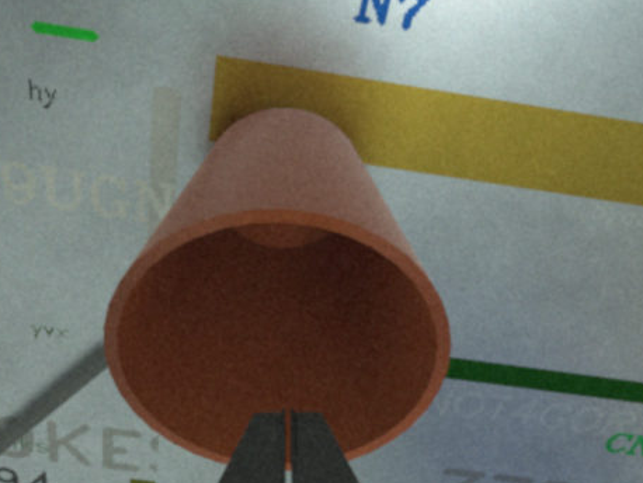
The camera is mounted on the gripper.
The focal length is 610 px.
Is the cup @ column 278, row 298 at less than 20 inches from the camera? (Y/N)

Y

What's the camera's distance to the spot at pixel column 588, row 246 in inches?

9.1 inches

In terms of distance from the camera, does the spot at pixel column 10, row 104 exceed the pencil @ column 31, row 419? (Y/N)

N

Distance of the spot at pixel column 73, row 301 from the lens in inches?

9.3 inches

